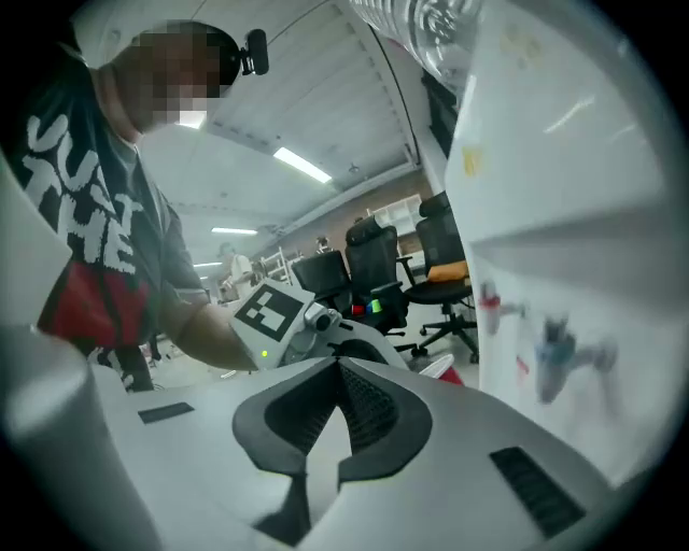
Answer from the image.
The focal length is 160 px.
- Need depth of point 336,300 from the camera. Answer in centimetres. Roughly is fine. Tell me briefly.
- 139 centimeters.
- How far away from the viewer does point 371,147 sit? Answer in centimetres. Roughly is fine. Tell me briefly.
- Looks like 250 centimeters.
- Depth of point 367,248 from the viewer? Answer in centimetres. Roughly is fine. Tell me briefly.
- About 126 centimeters.
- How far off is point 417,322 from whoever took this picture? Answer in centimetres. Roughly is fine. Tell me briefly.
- Its depth is about 167 centimeters.
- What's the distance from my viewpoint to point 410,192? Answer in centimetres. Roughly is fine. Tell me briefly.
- Estimated at 305 centimeters.
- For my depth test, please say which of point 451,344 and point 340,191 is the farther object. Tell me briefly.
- Point 340,191 is the farther one.
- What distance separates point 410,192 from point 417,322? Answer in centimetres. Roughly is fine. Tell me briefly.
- It comes to 272 centimeters.
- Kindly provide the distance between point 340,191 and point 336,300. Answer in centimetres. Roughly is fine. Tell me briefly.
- They're about 315 centimeters apart.
